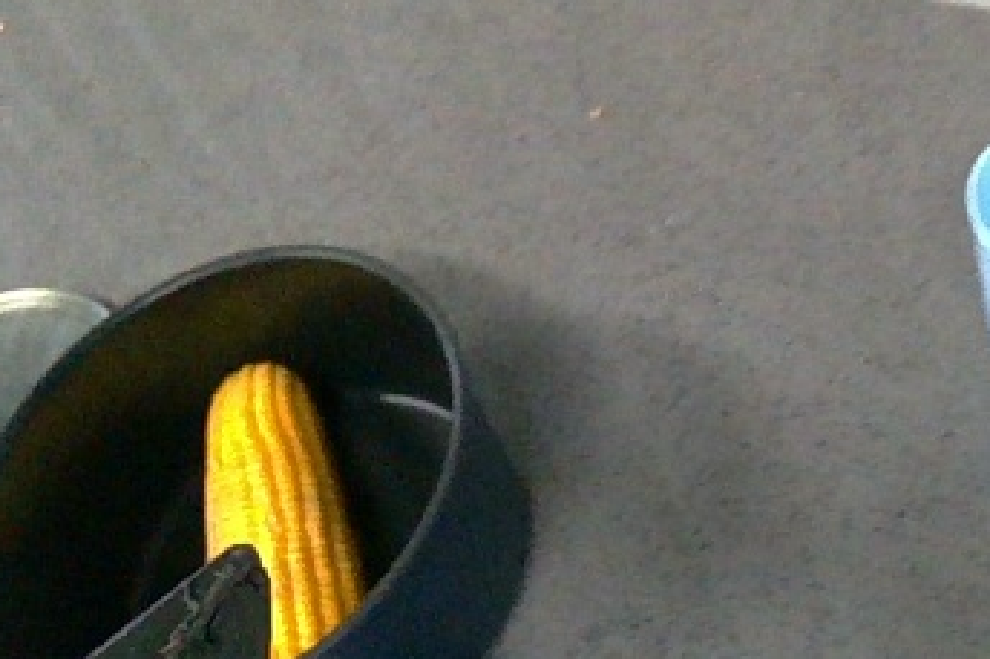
1. What distance lies between the corn at pixel column 271, row 476 and the tips of the gripper? Roughly is fine.
roughly 32 cm
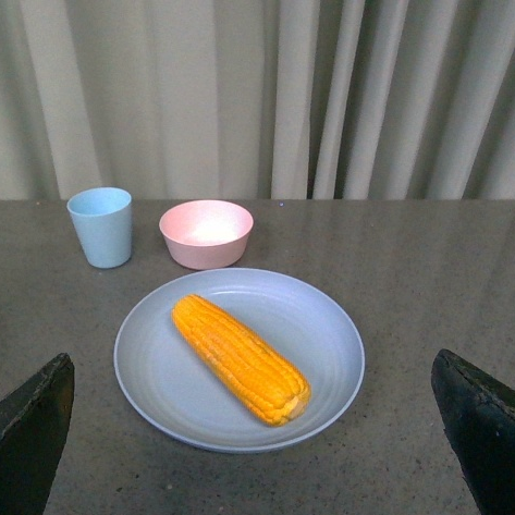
2. What distance lies between the corn at pixel column 255, row 372 and the tips of the gripper? Roughly is fine.
roughly 25 cm
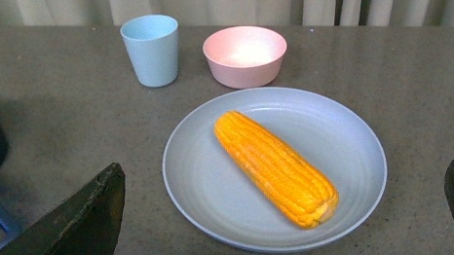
3. What distance lies between the plate at pixel column 208, row 188 and the tips of the gripper? Roughly is fine.
roughly 30 cm
